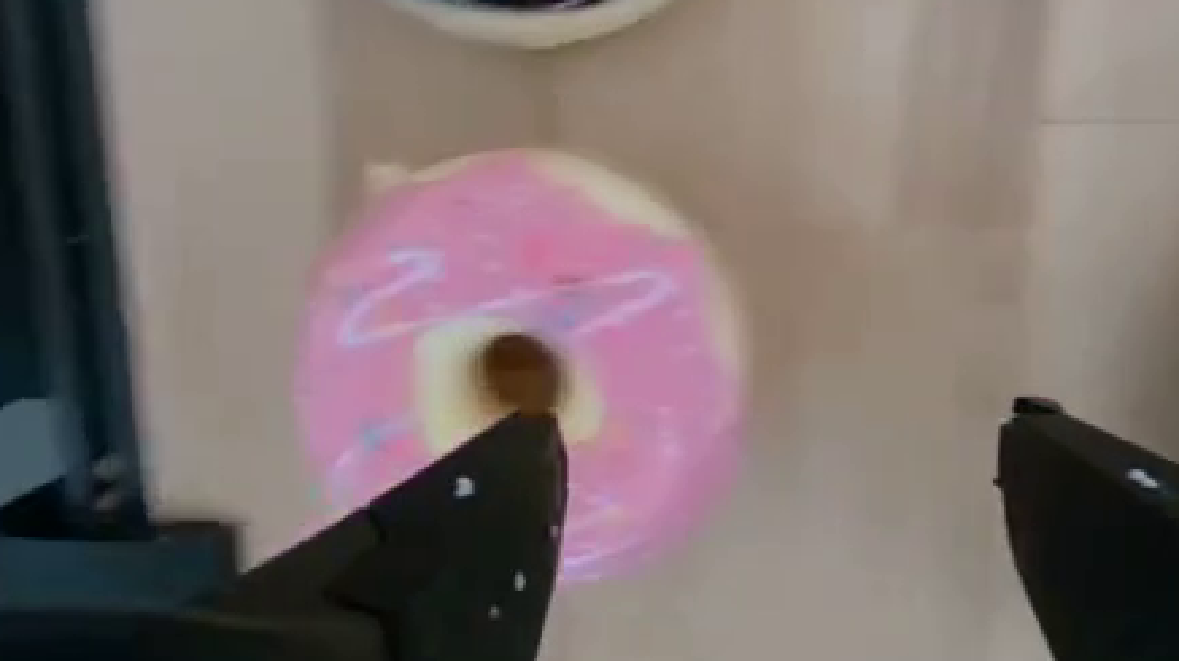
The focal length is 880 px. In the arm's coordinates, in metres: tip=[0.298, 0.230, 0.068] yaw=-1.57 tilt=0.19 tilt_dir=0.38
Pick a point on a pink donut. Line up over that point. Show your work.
Pink donut: pixel (516, 241)
Going straight down, the gripper lands at: (776, 305)
Offset right in the picture: about -0.046 m
Offset up in the picture: about 0.017 m
Picture right, in the arm's axes = (cos(yaw), sin(yaw)) = (cos(-1.57), sin(-1.57)) = (0.001, -1.000)
Picture up, in the arm's axes = (-sin(yaw), cos(yaw)) = (1.000, 0.001)
Move = offset right * picture right + offset up * picture up = -0.046 * (0.001, -1.000) + 0.017 * (1.000, 0.001) = (0.017, 0.046) m
Goal = tip + move = (0.298, 0.230) + (0.017, 0.046) = (0.315, 0.276) m
Distance to move = sqrt(0.017^2 + 0.046^2) = 0.049 m
Lined up before moving (within 0.02 m)? 0.049 >= 0.02, so no
